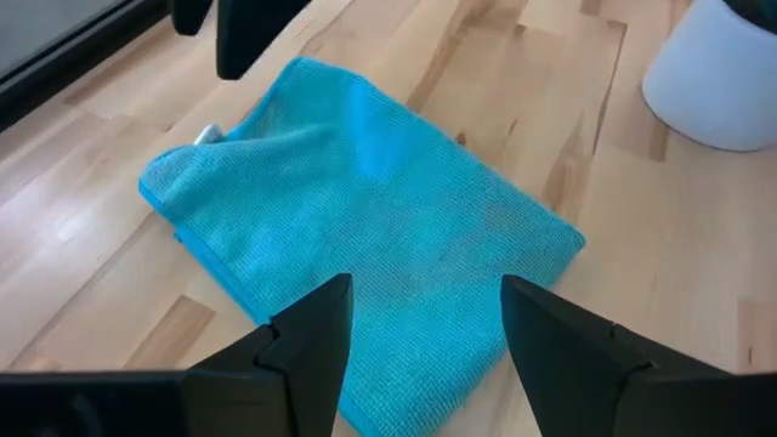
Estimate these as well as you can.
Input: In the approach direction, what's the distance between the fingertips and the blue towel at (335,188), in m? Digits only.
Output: 0.124
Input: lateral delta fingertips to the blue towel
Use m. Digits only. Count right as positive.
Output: -0.043
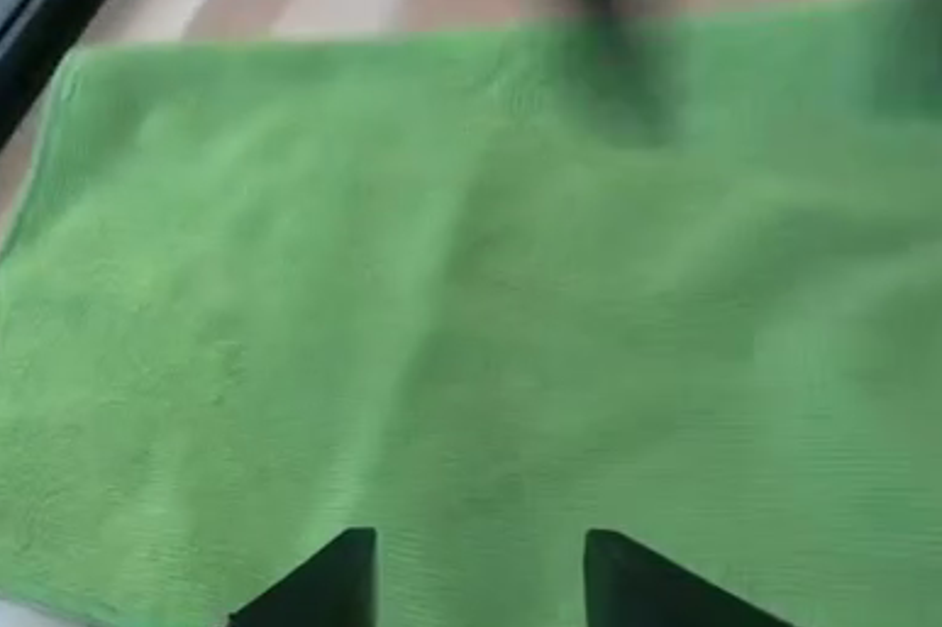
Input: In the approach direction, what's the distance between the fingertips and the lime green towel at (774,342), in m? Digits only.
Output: 0.073
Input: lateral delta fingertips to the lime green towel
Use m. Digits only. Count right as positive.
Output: 0.070
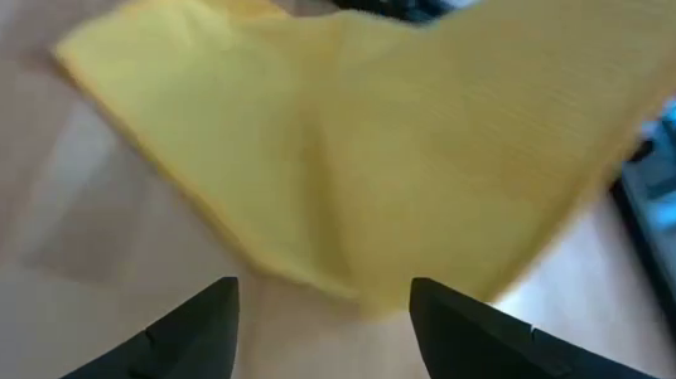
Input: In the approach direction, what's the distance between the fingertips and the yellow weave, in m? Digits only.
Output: 0.149
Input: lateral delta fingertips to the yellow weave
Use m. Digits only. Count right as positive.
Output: -0.044
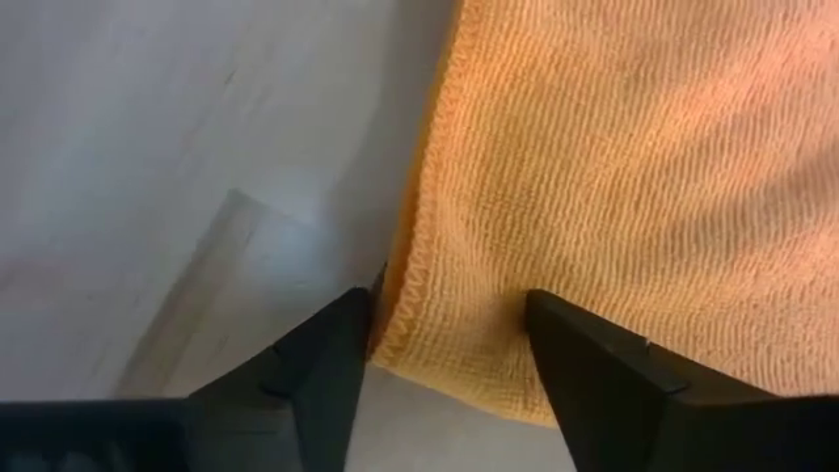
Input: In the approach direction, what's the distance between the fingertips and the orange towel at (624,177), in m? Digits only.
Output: 0.009
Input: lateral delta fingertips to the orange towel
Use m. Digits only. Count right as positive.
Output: 0.041
